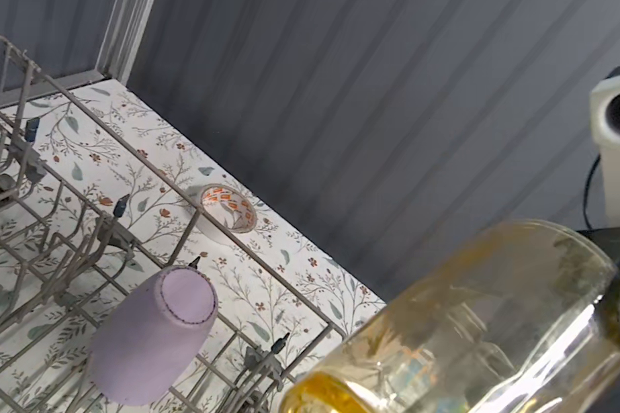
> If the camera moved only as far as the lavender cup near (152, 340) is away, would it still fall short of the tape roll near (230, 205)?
yes
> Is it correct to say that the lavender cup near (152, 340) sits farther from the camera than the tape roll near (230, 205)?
no
